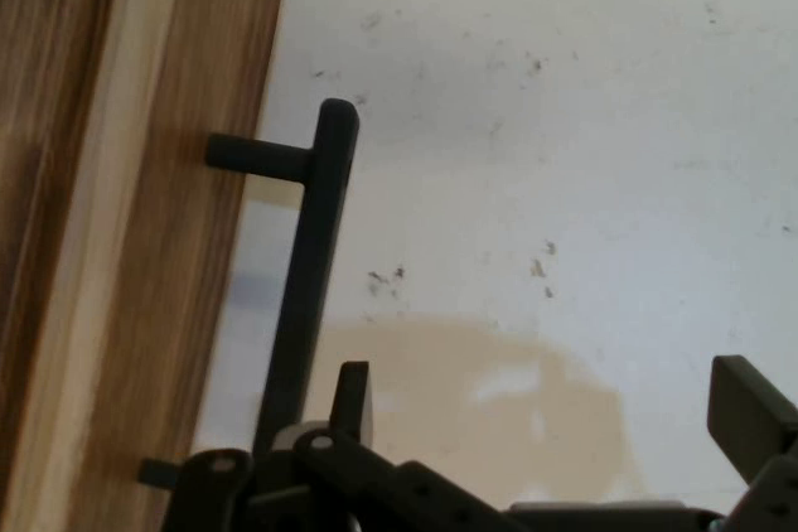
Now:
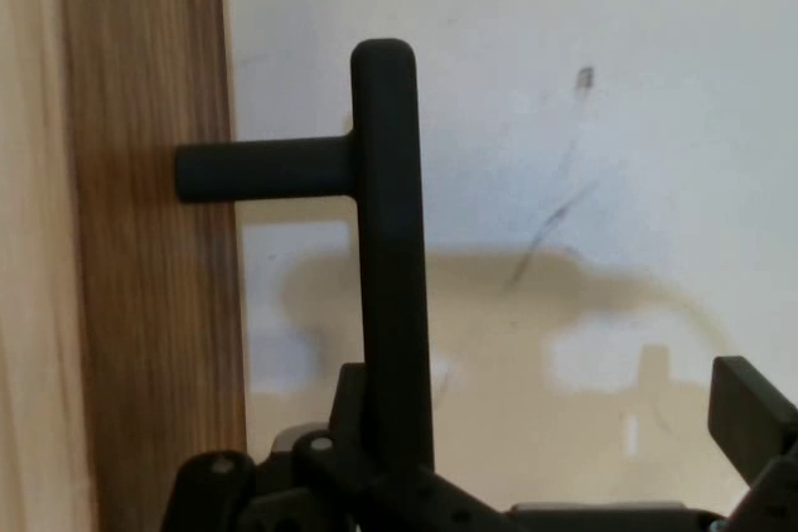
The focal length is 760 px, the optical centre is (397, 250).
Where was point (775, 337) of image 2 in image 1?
out of view
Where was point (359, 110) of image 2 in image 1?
moved
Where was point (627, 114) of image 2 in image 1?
out of view
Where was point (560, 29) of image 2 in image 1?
out of view
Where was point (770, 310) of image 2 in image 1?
out of view
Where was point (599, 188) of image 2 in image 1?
out of view
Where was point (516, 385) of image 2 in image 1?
out of view
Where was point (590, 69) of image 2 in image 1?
out of view
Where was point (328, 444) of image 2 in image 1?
on the gripper
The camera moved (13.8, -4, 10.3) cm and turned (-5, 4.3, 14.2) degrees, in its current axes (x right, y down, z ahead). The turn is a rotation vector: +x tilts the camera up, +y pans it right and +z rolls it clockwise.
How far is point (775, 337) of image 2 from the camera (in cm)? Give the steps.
Same point in image 1: out of view, so can't triangulate
Depth ~ 23.3 cm
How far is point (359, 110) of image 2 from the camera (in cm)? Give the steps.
Same point in image 1: it moved, so can't triangulate
Depth ~ 15.7 cm
